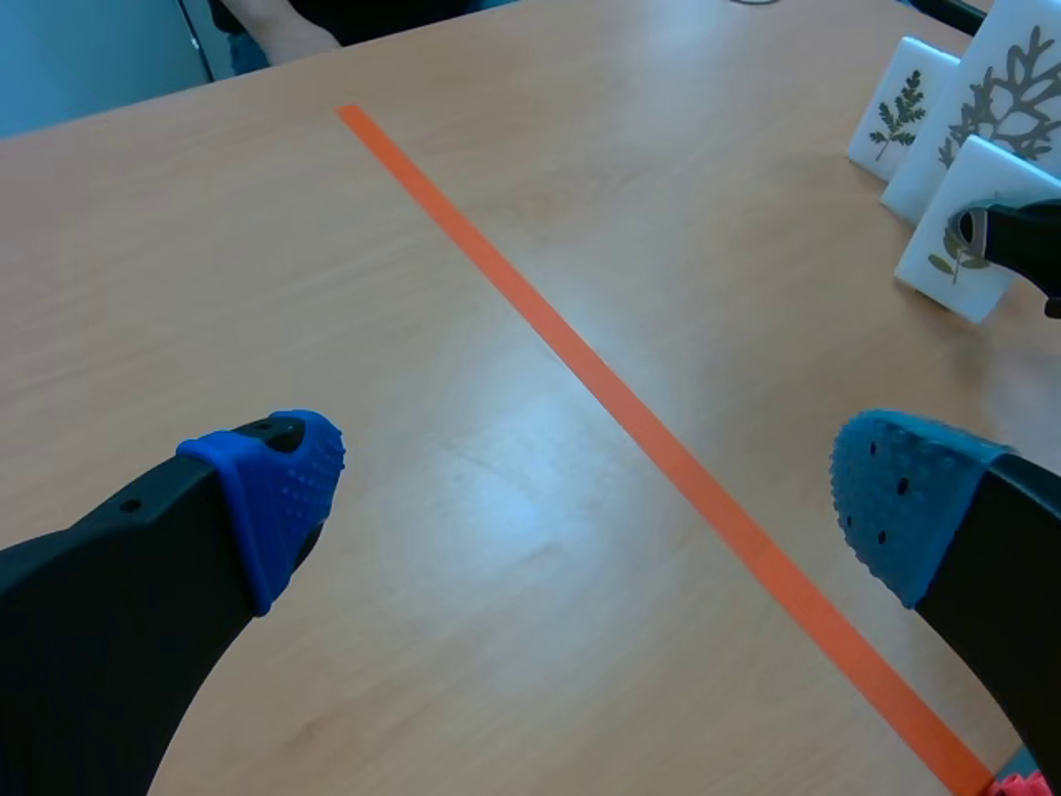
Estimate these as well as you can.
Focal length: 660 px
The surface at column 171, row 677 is 213 millimeters above the tabletop.
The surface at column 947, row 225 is 39 millimeters above the tabletop.
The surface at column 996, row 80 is 97 millimeters above the tabletop.
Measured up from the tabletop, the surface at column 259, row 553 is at 209 millimeters.
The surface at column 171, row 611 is 218 millimeters above the tabletop.
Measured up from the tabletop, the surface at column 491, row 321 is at 0 millimeters.
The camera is 296 millimeters above the tabletop.
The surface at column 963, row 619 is 208 millimeters above the tabletop.
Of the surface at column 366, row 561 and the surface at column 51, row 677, the surface at column 366, row 561 is lower.
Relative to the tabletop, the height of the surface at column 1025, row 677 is 211 millimeters.
